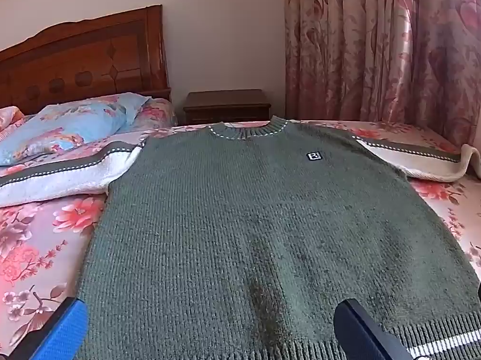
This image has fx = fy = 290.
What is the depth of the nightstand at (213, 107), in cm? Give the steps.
Actual size: about 48.5 cm
Edge pixels: (182, 109), (270, 104)
Size in pixels = sqrt((270 - 182)^2 + (109 - 104)^2) = 88 px
Depth = focal length * actual size / size in pixels = 290 * 48.5 / 88 = 159.8 cm
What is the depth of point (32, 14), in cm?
143.3
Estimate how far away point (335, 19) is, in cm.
84.4
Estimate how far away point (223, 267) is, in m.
0.27
